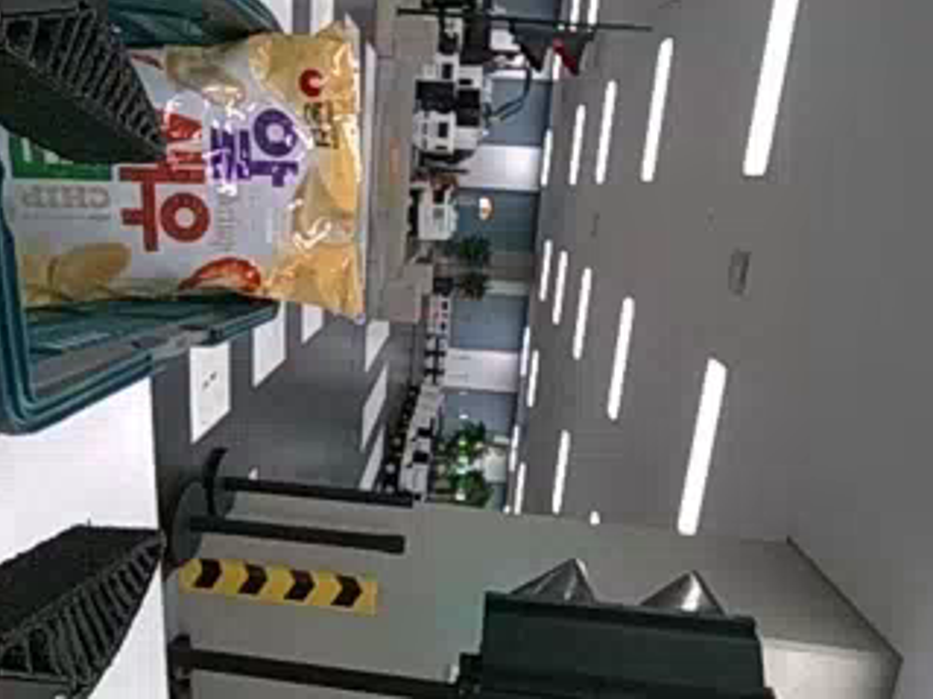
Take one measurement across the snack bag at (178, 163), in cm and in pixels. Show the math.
Actual size ≈ 14.6 cm
Edge pixels: (174, 48), (183, 294)
Apparent size = √((183 − 174)² + (294 − 48)²) = 246 px
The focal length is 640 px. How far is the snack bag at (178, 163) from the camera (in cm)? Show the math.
Depth = focal length × actual size / apparent size = 640 × 14.6 / 246 = 38.0 cm
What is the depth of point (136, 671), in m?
0.630
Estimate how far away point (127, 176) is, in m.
0.358
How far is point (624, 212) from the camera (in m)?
6.872
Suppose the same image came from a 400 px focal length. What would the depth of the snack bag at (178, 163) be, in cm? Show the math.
Depth = focal length × actual size / apparent size = 400 × 14.6 / 246 = 23.7 cm
